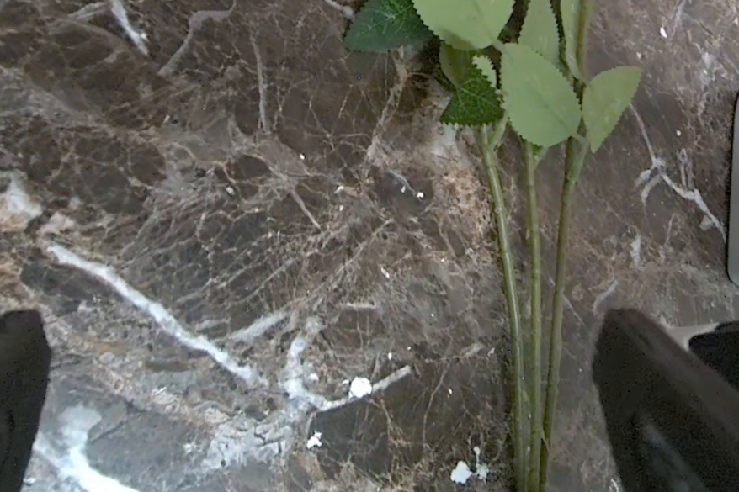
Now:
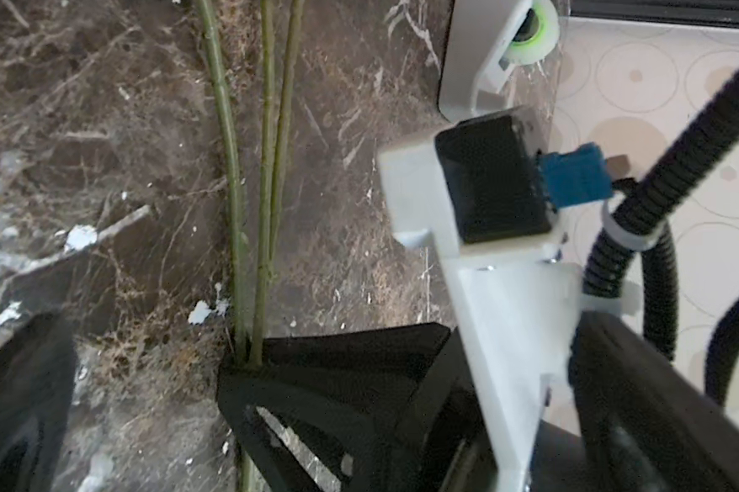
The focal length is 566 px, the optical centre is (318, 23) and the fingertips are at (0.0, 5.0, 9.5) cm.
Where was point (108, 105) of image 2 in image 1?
[374, 282]
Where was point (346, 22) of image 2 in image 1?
[586, 193]
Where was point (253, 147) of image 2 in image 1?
[499, 319]
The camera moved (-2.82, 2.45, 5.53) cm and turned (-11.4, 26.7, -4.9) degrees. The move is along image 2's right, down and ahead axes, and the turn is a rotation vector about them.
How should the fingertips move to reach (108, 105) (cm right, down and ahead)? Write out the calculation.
In image 1: (374, 282)
Lens distortion: small, but non-square pixels can throw off triangulation
Depth ≈ 16.2 cm
Right of the camera = (x - centre x) · depth / focal length = (108 - 318) · 16.2 / 566 = -6.0 cm
Down from the camera = (y - centre y) · depth / focal length = (105 - 23) · 16.2 / 566 = 2.3 cm
Offset = (right, down, depth) - fingertips = (-6.0, 2.3, 16.2) - (0.0, 5.0, 9.5) = (-6.0, -2.7, 6.7) cm
Would the fingertips close on that exact spot? no
